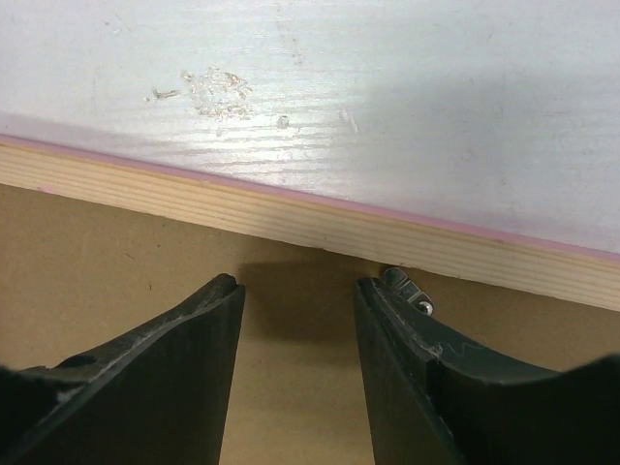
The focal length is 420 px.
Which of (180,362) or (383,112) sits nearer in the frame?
(180,362)

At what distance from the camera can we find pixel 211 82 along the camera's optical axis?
15.5 centimetres

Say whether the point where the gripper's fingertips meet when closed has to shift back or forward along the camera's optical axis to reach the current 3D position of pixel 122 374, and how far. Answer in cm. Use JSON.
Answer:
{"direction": "back", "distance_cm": 8.5}

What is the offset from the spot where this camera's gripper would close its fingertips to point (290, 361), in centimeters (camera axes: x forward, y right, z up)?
(1.5, -0.3, -3.2)

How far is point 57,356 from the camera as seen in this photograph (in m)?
0.177

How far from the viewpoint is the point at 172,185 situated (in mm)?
148

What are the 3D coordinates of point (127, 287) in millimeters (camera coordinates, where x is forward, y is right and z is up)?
(167, -73, -22)

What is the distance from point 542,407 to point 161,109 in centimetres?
15.6

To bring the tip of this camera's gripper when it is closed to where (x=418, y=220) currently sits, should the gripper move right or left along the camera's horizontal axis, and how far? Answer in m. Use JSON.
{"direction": "right", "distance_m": 0.042}

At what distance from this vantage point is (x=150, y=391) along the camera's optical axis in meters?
0.066

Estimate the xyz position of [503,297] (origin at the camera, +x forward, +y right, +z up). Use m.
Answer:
(0.149, 0.068, -0.023)

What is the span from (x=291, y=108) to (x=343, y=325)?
0.271ft

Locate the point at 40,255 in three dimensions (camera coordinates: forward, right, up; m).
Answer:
(0.168, -0.110, -0.009)

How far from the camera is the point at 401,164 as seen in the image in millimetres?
151

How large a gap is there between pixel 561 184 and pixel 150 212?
14.5 centimetres

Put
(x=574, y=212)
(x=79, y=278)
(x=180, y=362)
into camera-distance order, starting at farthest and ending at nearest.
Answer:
(x=79, y=278), (x=574, y=212), (x=180, y=362)

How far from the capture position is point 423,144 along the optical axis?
5.86 inches

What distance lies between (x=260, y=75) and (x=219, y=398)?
0.359 ft

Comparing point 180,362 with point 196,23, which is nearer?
point 180,362

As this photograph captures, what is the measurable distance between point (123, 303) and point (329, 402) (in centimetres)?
9.1

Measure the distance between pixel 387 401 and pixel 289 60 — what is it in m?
0.116

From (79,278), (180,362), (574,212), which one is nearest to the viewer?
(180,362)

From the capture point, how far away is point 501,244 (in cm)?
13.9

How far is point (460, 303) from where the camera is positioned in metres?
0.151

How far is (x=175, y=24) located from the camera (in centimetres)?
15.2

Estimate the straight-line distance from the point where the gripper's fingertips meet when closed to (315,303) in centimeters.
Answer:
1.4
